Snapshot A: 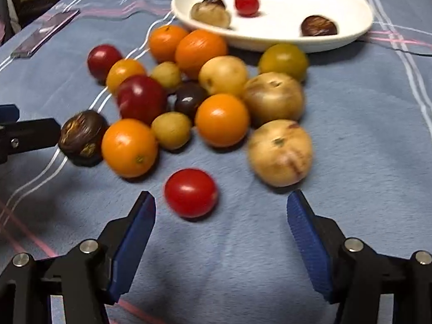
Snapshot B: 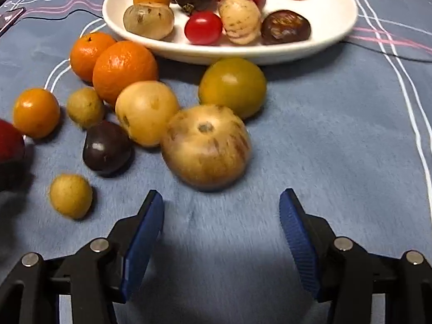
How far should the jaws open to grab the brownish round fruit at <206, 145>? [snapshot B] The brownish round fruit at <206, 145> measures 4.4 cm across.
